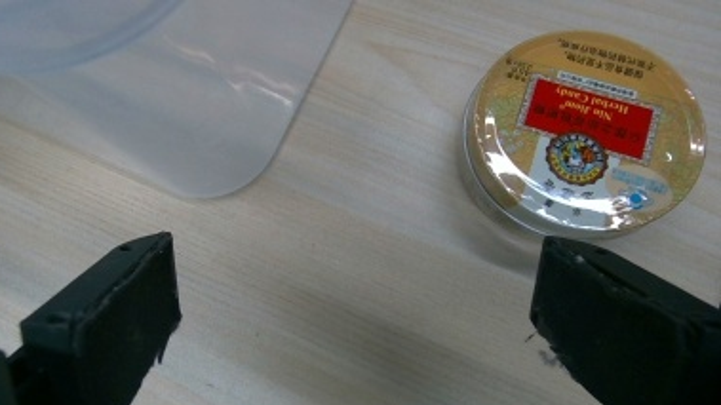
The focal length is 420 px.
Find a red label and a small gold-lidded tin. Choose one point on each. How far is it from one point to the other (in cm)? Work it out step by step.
Red label: pixel (567, 109), depth ~ 13.2 cm
Small gold-lidded tin: pixel (584, 126), depth ~ 13.0 cm
Offset in the image plane ~ 0.7 cm
Depth offset = 13.2 - 13.0 = 0.2 cm
Straight-line distance = sqrt(offset in the image plane**2 + depth offset**2) = sqrt(0.7**2 + 0.2**2) = 0.7 cm
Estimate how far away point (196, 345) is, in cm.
14.7
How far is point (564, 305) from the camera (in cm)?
8.3
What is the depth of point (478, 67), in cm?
16.4
